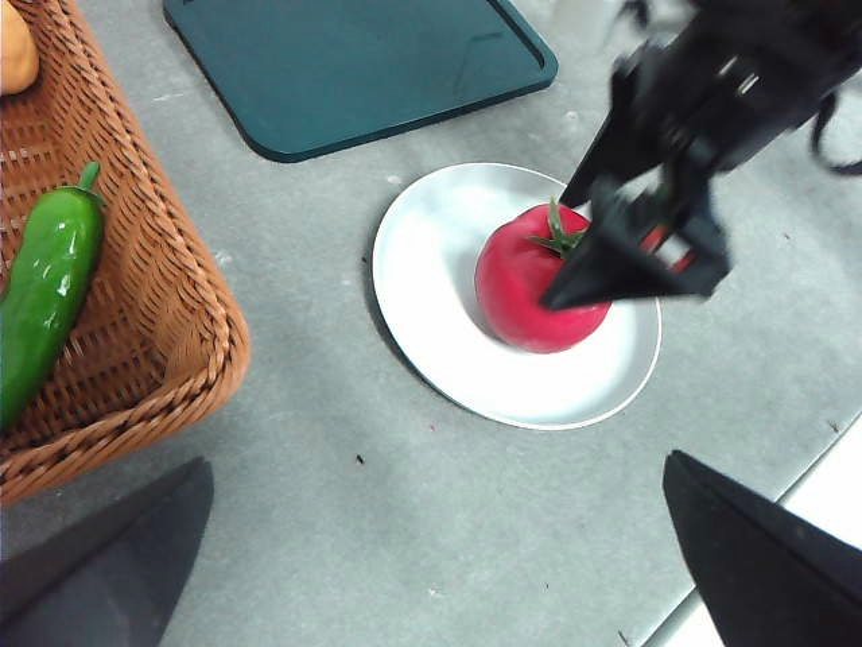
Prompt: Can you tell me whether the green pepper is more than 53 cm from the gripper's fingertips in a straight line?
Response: No

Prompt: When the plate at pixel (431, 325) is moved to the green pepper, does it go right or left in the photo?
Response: Left

